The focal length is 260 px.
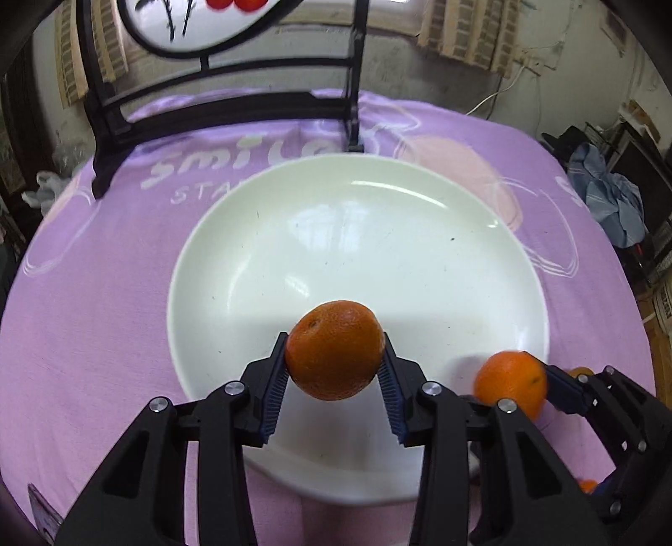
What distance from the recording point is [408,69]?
0.657m

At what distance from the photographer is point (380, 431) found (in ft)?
0.406

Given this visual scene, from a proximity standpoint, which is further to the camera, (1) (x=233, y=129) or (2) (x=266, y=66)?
(1) (x=233, y=129)

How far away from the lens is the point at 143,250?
18.1 centimetres

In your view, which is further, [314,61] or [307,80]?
[307,80]

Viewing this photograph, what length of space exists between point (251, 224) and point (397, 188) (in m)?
0.130

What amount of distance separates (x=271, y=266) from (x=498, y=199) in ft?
0.810

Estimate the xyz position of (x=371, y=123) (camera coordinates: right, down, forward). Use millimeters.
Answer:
(55, -213, 310)

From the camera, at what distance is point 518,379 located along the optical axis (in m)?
0.088

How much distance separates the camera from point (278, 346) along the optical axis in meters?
0.103

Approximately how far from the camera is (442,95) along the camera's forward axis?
0.730 meters

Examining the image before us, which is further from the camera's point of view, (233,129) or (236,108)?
(233,129)

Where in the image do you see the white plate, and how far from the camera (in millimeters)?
(420, 261), 191 millimeters

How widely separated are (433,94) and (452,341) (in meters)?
0.970

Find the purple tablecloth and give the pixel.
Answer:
(84, 294)

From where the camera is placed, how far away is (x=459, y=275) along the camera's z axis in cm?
18.6

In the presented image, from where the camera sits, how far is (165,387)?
13.0 cm

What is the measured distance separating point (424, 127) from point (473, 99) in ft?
2.481

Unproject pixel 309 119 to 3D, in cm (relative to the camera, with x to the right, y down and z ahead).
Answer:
(-2.7, -18.8, 26.7)
